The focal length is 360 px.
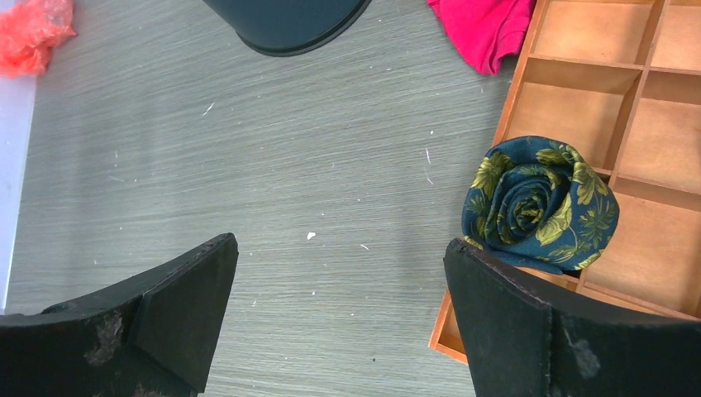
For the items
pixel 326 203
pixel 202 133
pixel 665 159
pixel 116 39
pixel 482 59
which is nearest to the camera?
pixel 665 159

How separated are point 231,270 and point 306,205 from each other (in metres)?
0.268

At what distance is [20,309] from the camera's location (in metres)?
0.586

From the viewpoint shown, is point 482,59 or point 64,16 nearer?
point 482,59

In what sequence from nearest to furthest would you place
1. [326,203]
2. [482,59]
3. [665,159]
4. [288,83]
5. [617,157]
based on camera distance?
[617,157] < [665,159] < [482,59] < [326,203] < [288,83]

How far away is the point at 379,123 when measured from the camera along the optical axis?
0.391m

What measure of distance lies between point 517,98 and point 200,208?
1.281 feet

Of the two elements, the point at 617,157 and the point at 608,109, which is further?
the point at 608,109

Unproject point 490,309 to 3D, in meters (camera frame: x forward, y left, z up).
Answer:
(0.104, -0.042, -0.031)

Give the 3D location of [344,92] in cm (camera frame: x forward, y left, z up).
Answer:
(41.5, 0.2, 12.8)

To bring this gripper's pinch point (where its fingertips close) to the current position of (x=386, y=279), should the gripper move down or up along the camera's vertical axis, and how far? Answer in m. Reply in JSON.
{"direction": "down", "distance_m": 0.059}

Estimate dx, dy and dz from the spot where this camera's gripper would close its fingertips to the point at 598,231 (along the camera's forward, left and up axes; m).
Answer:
(0.092, -0.174, -0.002)

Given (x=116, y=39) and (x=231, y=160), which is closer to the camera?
(x=231, y=160)

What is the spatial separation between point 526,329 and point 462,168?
28.4 cm

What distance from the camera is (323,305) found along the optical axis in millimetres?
384

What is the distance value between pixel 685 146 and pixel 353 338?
1.098 feet

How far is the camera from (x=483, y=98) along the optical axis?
35.4 centimetres

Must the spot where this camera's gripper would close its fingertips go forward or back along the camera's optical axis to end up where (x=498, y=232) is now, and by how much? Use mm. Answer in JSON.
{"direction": "forward", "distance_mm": 143}

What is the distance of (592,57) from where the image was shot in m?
0.320

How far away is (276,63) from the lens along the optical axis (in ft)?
1.507

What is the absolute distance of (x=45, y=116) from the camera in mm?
646

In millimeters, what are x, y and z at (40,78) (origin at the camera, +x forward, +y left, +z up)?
(672, 580, 236)

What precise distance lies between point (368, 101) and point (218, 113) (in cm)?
21.4

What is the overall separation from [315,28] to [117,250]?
417mm

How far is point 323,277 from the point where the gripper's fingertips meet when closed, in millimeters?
249

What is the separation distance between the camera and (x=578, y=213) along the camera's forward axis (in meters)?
0.230

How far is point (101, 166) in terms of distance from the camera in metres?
0.563
